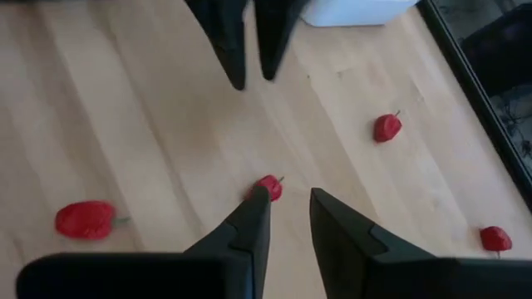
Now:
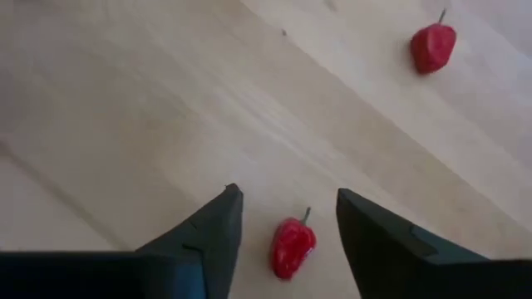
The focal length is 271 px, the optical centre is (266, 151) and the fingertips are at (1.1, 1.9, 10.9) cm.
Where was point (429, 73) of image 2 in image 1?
[381, 142]
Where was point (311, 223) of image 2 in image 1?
[283, 183]
